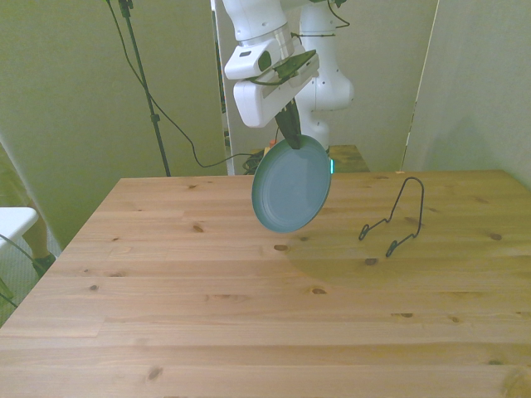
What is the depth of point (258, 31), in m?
0.495
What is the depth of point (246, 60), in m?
0.491
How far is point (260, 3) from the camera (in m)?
0.477
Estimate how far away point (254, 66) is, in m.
0.486
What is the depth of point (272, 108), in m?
0.557
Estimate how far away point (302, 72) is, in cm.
61.5
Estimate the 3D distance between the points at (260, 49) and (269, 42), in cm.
1.7
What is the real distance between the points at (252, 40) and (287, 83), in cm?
10.5
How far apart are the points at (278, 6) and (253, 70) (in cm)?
11.1
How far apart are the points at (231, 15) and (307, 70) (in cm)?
18.8
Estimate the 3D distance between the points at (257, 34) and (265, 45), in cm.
2.1
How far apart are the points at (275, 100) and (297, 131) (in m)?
0.099
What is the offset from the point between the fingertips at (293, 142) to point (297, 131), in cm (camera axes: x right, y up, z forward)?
0.7, 1.9, -1.4
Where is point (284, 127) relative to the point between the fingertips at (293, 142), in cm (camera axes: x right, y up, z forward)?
-2.0, 2.3, -3.3
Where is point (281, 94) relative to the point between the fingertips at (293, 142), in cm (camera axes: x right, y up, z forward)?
-2.8, 7.0, -8.3
